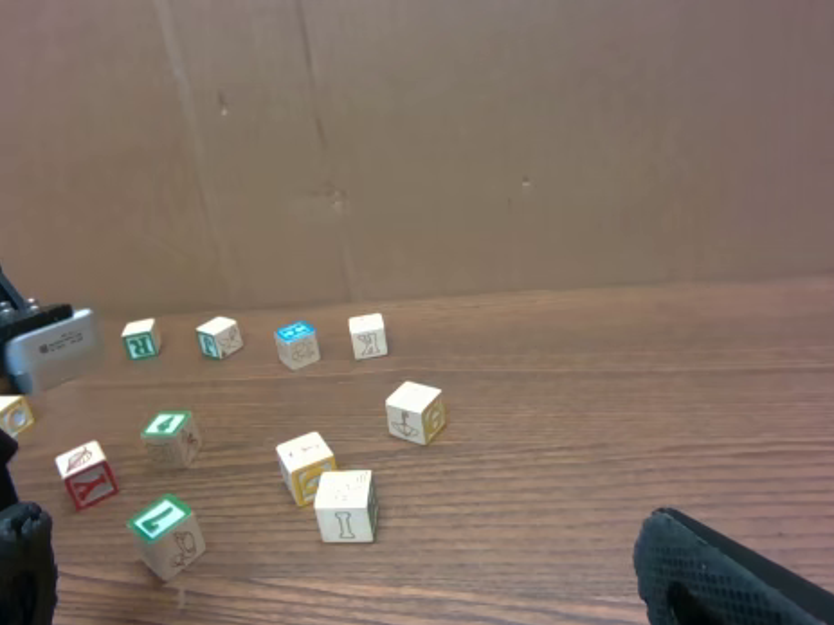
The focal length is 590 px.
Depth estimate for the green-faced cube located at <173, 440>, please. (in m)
About 0.417 metres from the camera.
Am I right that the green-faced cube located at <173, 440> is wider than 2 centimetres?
yes
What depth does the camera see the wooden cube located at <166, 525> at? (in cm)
Somewhere near 33.2 centimetres.
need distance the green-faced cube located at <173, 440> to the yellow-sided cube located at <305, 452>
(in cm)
Roughly 10.8 centimetres.
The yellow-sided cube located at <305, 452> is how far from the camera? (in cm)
Roughly 37.3 centimetres from the viewpoint.
